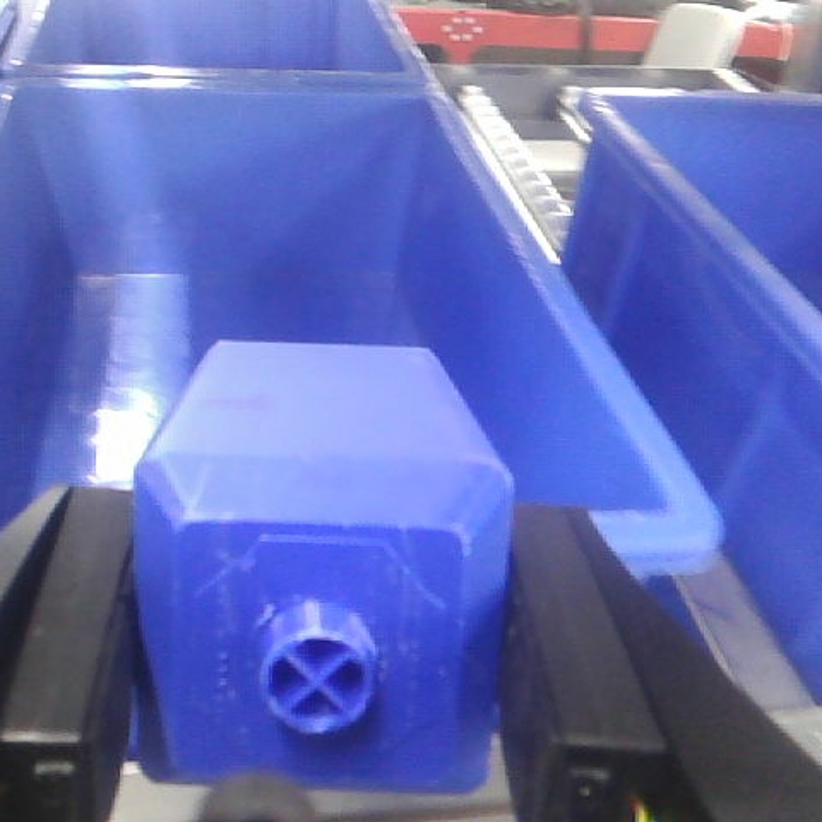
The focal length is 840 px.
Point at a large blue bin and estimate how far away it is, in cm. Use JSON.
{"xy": [84, 38], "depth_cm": 94.8}
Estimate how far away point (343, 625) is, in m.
0.09
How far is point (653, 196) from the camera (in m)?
0.58
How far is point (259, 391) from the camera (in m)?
0.12
